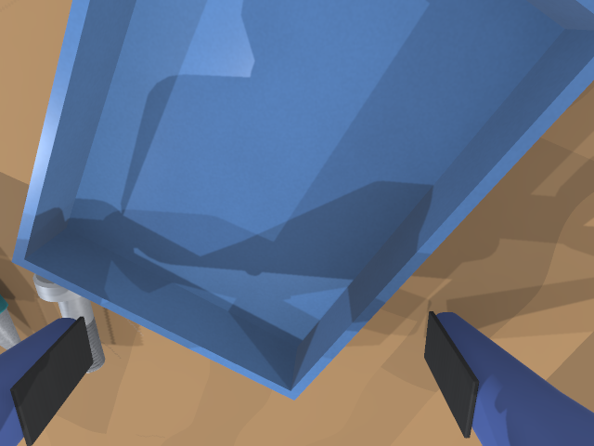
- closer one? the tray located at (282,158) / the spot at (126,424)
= tray located at (282,158)
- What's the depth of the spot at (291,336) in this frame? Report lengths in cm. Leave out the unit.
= 11.4
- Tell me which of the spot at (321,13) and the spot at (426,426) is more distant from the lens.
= spot at (426,426)
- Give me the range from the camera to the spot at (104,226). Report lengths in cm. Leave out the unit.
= 10.3
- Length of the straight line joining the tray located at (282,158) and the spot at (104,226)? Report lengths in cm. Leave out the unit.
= 5.3
